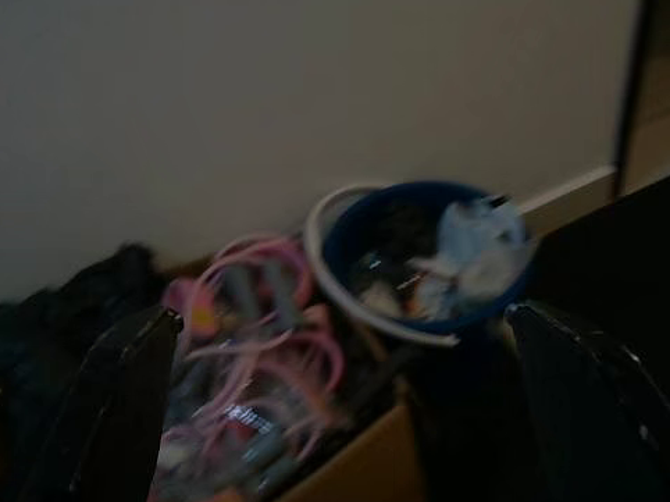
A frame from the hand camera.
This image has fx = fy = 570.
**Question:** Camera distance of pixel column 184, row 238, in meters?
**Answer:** Pixel column 184, row 238 appears at a camera distance of 0.851m.

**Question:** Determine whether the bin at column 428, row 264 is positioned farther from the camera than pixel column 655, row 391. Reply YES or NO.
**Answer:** YES.

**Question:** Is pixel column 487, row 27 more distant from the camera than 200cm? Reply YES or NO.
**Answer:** NO.

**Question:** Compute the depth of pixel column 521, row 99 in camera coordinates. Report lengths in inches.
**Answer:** The distance from the camera to pixel column 521, row 99 is 37.6in.

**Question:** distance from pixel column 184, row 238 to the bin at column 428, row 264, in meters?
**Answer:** The straight-line distance between pixel column 184, row 238 and the bin at column 428, row 264 is 0.371m.

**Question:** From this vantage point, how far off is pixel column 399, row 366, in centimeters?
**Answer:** Measured from the camera, pixel column 399, row 366 is 67.4cm away.

